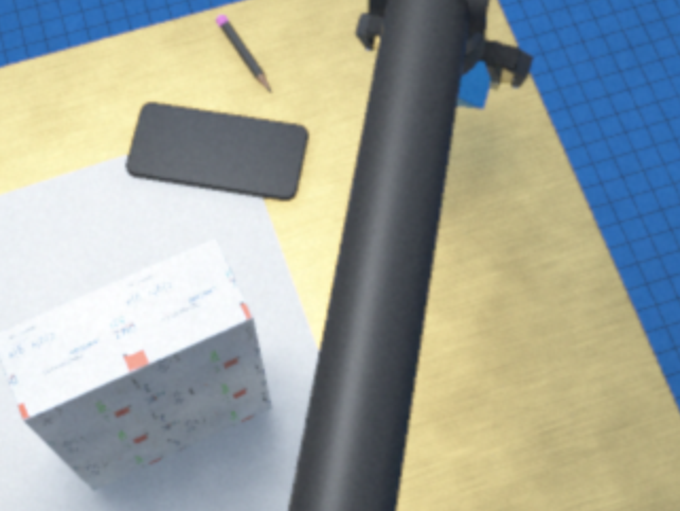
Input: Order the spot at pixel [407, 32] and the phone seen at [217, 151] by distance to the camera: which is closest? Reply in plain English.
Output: That's the spot at pixel [407, 32].
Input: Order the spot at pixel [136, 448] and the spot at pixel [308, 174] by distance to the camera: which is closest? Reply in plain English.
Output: That's the spot at pixel [136, 448].
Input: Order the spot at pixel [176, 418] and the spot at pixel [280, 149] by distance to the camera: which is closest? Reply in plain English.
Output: That's the spot at pixel [176, 418].
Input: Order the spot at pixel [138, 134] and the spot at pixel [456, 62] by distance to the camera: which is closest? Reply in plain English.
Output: That's the spot at pixel [456, 62].
